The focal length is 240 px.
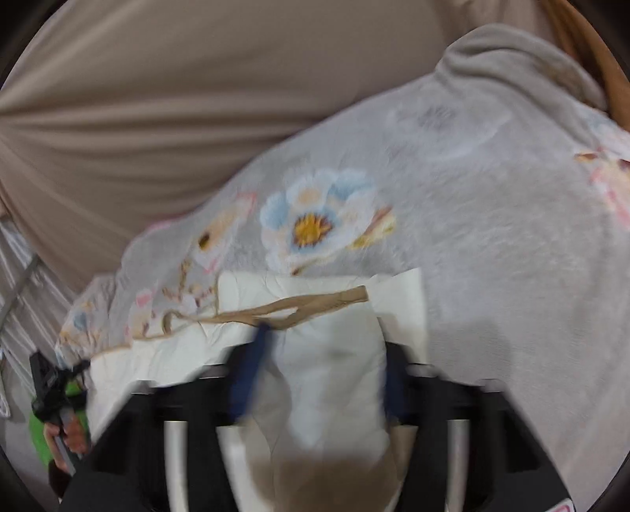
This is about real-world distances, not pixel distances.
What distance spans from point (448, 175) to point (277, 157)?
1.037 feet

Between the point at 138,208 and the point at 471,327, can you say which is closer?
the point at 471,327

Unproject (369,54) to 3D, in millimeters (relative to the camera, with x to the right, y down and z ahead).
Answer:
(101, -393, 332)

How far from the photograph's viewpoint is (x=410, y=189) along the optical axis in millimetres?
244

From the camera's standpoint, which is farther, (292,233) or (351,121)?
(351,121)

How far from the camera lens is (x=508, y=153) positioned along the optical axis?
192mm

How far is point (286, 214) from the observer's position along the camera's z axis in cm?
32.9

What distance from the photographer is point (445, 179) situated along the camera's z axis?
225 mm

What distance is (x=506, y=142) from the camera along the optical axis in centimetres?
19.8

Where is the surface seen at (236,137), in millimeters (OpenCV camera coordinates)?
(-168, -259, 445)

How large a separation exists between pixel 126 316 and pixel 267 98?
0.650 metres

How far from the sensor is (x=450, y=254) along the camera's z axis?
0.187 meters

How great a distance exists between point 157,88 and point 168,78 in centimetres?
2.9

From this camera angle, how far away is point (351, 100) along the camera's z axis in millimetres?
418

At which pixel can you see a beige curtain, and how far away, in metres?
(197, 99), 0.345 metres

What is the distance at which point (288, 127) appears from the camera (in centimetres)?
45.4

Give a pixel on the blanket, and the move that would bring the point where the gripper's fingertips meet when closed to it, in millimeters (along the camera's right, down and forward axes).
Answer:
(492, 221), offset (159, -72, 47)

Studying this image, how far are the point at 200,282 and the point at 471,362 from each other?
401 mm

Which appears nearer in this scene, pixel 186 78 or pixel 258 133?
pixel 186 78
